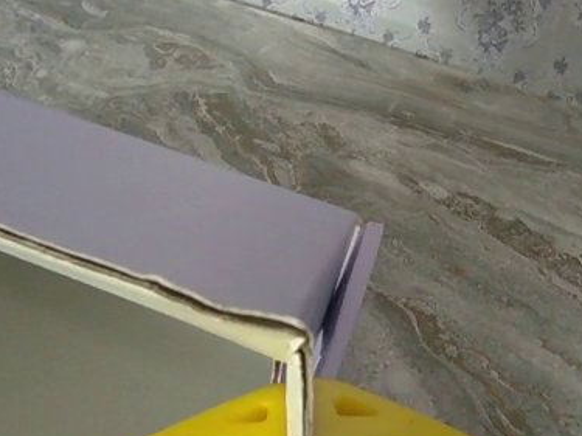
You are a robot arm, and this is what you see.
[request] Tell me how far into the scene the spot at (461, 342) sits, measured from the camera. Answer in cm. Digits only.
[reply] 24.1
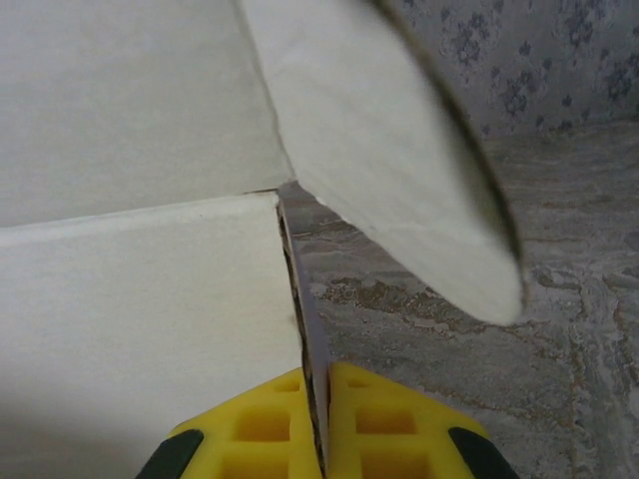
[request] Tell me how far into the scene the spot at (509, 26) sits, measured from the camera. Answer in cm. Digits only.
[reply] 39.5
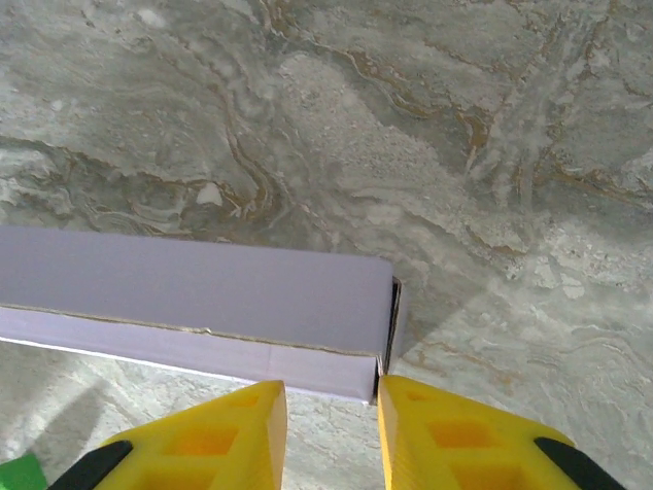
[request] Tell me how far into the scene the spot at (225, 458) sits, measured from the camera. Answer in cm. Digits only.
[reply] 6.1
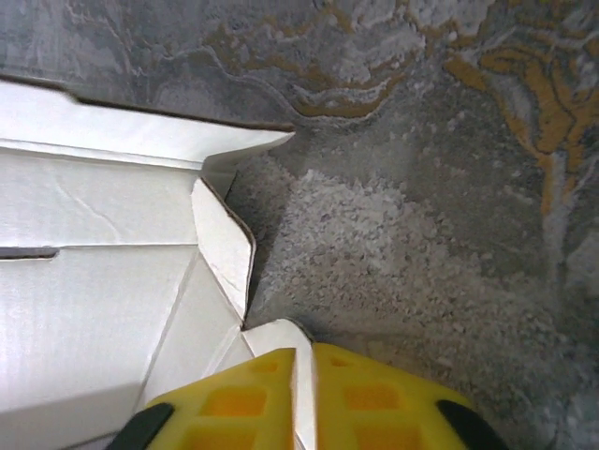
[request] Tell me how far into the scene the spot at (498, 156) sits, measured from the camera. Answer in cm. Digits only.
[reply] 6.9
